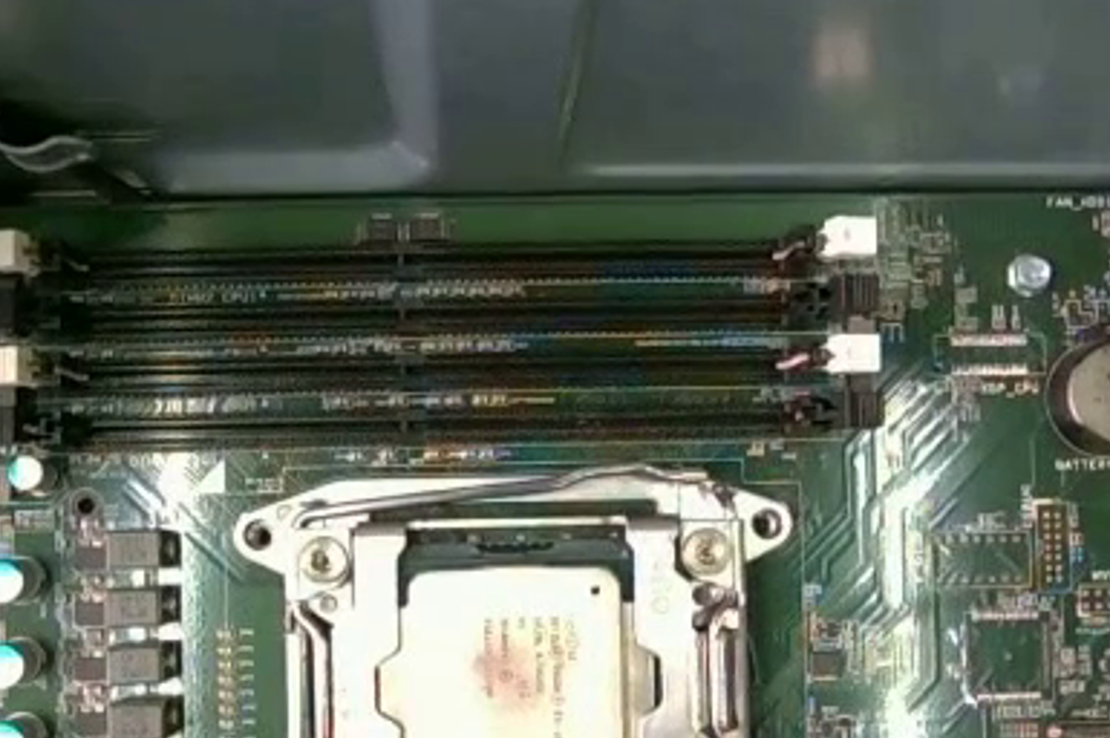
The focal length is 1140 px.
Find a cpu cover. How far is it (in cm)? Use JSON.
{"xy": [696, 664], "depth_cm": 20.5}
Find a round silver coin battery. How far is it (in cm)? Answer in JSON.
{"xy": [1105, 393], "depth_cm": 21.0}
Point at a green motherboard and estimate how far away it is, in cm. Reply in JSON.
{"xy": [967, 664], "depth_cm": 21.4}
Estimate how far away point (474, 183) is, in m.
0.21
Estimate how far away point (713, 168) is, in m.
0.21
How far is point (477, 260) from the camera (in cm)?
21.1
